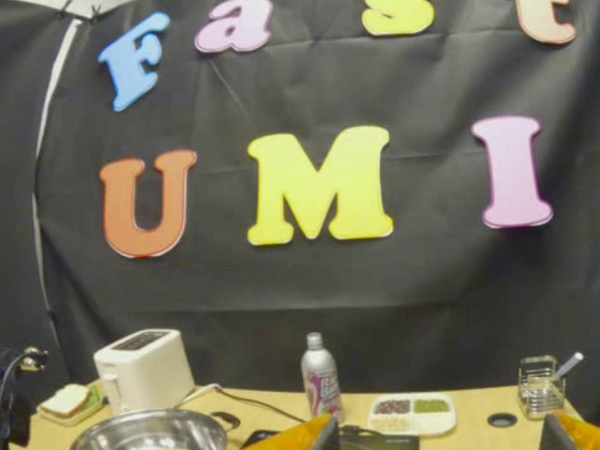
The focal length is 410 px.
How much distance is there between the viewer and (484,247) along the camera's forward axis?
826 millimetres

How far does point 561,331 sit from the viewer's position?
0.75 metres

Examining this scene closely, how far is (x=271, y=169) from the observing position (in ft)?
3.33

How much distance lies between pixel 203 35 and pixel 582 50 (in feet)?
3.68

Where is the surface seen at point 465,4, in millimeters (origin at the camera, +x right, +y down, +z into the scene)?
(408, -761, 933)

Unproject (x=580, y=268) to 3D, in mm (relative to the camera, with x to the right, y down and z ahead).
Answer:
(638, 105, 742)

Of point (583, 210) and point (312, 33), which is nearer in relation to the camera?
point (583, 210)

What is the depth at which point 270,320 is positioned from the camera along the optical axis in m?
0.97

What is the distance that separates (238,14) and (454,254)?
1.08m

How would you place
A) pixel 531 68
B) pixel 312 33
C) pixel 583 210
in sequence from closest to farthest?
pixel 583 210 < pixel 531 68 < pixel 312 33

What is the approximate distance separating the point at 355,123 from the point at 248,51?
43.7cm

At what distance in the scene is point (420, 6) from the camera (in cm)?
97.6

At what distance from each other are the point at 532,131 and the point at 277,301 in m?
0.77

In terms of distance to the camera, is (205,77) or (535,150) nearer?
(535,150)

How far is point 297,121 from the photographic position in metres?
1.01

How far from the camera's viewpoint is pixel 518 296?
79.4cm

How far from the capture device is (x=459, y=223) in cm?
85.7

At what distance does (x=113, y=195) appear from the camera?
3.617 ft

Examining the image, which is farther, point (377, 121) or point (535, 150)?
point (377, 121)

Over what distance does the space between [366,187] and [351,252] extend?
0.599 ft

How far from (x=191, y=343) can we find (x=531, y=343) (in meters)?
0.88

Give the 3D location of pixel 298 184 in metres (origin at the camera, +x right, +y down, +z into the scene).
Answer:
(-0.006, -0.113, 0.996)

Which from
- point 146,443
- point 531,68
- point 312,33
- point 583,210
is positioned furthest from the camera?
point 312,33
